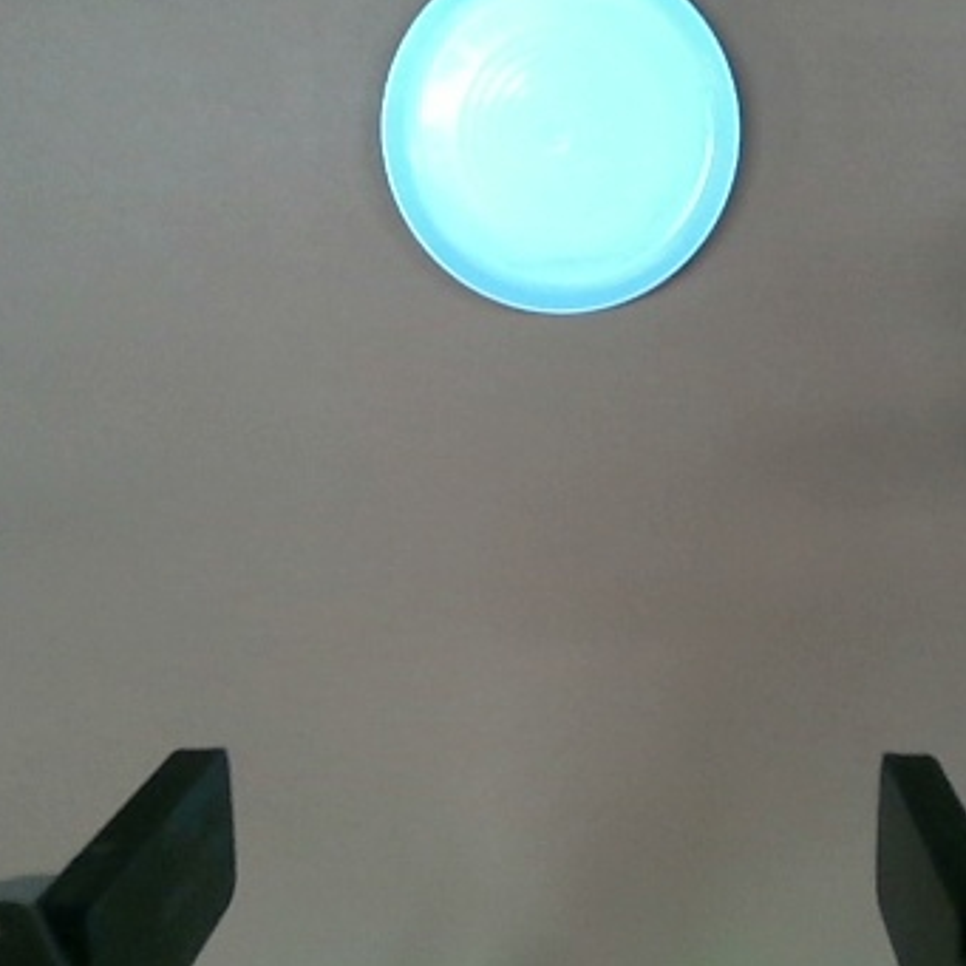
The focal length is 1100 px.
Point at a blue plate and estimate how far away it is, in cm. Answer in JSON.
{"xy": [562, 106], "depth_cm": 57.5}
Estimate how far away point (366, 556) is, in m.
0.640
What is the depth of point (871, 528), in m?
0.625
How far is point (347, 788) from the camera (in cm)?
67.3
